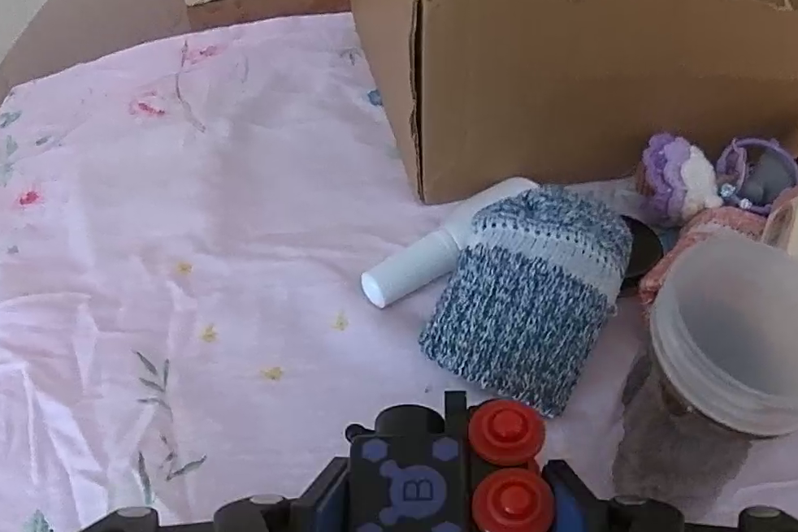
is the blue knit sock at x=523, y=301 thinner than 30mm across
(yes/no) no
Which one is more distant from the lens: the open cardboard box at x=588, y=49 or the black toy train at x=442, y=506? the open cardboard box
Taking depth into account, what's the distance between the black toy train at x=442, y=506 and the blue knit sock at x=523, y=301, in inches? around 3.6in
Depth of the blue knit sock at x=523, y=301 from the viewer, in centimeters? around 19.9cm
